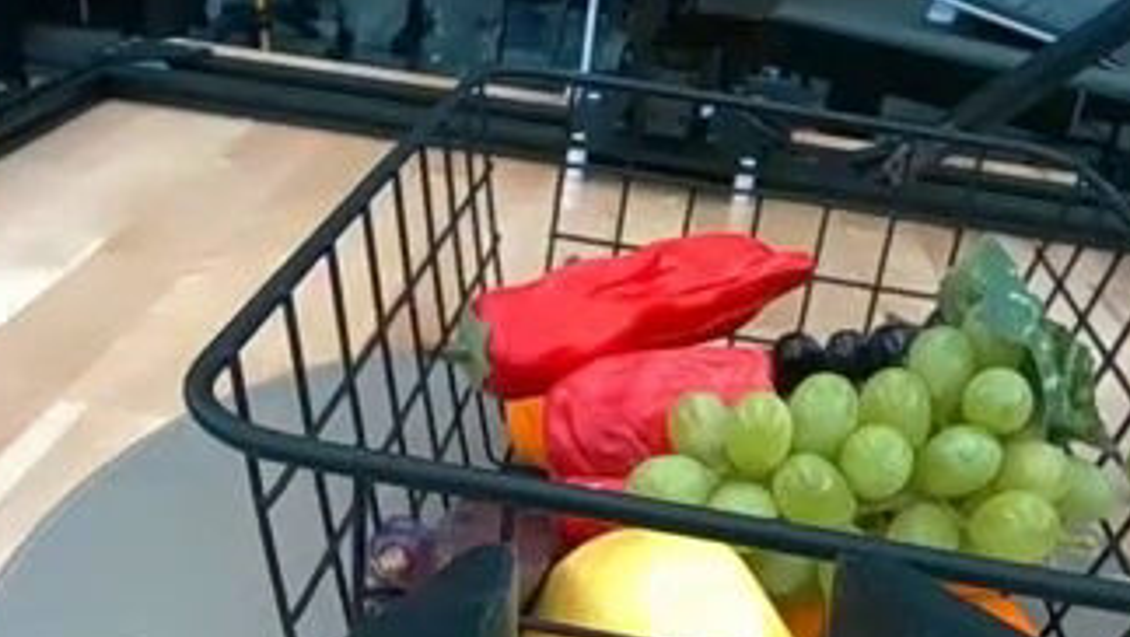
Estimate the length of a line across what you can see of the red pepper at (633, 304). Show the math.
True size ~ 12.0 cm
Edges: (470, 355), (801, 253)
Size in pixels = sqrt((801 - 470)**2 + (355 - 253)**2) = 346 px
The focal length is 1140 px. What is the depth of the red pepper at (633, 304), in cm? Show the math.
Distance from the camera = focal length * true size / size in pixels = 1140 * 12.0 / 346 = 39.5 cm
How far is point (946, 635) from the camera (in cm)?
8.3
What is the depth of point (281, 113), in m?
0.804
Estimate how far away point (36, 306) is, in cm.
51.6
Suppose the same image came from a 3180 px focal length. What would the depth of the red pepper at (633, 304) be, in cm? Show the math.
Distance from the camera = focal length * true size / size in pixels = 3180 * 12.0 / 346 = 110.3 cm
